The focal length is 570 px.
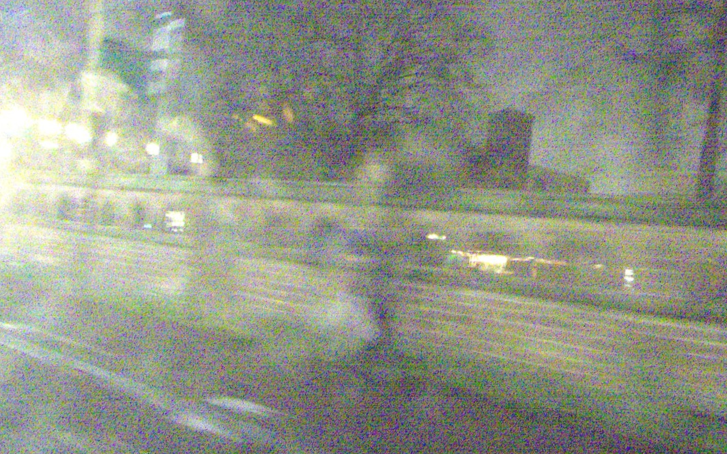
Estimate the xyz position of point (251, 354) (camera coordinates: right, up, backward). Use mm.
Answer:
(-1467, -1631, -7700)

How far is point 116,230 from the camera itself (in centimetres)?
1131

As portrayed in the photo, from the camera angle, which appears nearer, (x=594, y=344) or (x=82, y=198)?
(x=594, y=344)

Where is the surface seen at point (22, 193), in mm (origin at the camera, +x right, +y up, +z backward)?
(-7452, 665, -13625)

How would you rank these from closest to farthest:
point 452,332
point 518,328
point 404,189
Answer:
point 518,328, point 452,332, point 404,189

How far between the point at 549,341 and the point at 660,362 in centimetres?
113

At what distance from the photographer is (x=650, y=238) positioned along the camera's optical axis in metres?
5.35

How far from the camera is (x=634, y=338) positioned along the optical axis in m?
5.26

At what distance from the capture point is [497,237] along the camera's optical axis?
258 inches

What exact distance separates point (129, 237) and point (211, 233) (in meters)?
2.28

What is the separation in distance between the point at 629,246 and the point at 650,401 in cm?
148

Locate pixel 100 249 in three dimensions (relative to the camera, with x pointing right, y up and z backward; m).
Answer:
(-4.86, -0.43, -11.30)

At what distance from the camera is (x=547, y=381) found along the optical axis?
583cm

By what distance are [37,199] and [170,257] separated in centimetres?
486

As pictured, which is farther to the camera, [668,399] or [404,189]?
[404,189]

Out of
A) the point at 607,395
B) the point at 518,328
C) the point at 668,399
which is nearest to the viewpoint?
the point at 668,399

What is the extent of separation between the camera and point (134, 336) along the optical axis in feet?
27.1

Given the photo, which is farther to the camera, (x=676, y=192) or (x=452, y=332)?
(x=452, y=332)

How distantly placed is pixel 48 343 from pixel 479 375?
5353 mm

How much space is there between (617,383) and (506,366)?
122 cm

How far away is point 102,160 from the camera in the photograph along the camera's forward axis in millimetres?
11823

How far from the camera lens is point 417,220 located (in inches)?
281

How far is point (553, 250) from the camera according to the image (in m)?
6.02
